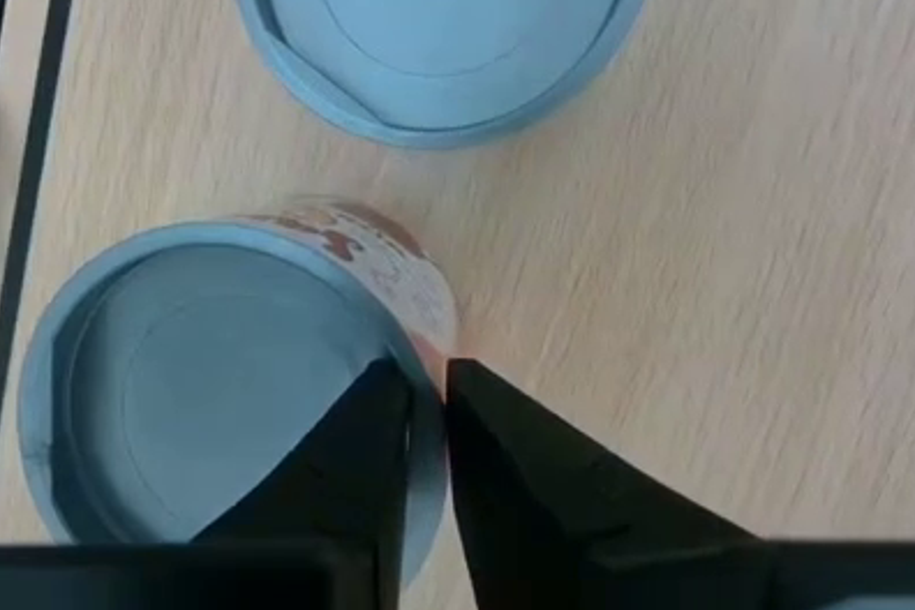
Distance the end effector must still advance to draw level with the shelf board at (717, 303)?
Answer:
~3.7 centimetres
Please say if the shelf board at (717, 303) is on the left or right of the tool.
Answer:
Right
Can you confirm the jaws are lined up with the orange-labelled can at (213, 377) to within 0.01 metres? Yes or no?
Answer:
No
